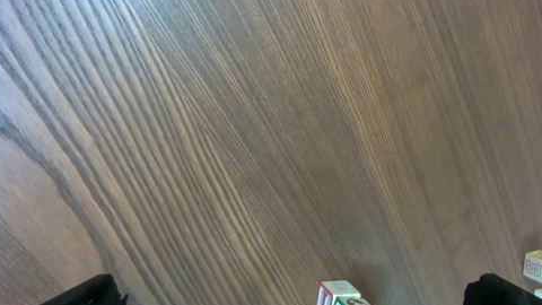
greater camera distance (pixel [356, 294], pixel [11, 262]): pixel [356, 294]
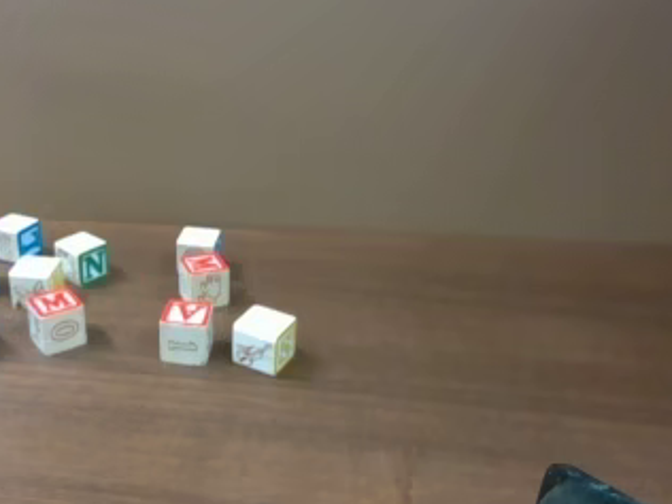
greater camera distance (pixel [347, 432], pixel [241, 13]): pixel [241, 13]
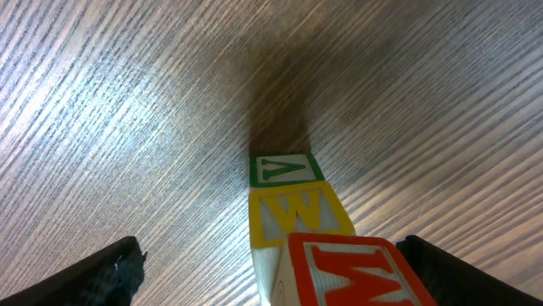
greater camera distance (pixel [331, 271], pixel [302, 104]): pixel [302, 104]
